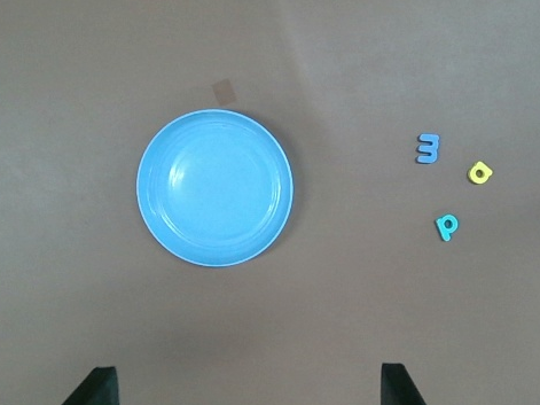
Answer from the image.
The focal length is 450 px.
### How far off is the spot at pixel (485, 85) from whoever took this picture?
A. 171 millimeters
B. 553 millimeters
C. 307 millimeters
D. 994 millimeters
B

### Please report the distance between the lens and the spot at pixel (396, 256).
A. 296 millimeters
B. 580 millimeters
C. 151 millimeters
B

### What is the distance between the camera and the spot at pixel (118, 196)?
A. 976 millimeters
B. 593 millimeters
C. 1606 millimeters
D. 360 millimeters
B

### How far is the spot at pixel (7, 242) from where the picture was taken?
A. 280 millimeters
B. 1317 millimeters
C. 2856 millimeters
D. 607 millimeters
D

### How far does the camera sit from the spot at pixel (83, 192)?
A. 280 millimeters
B. 595 millimeters
B

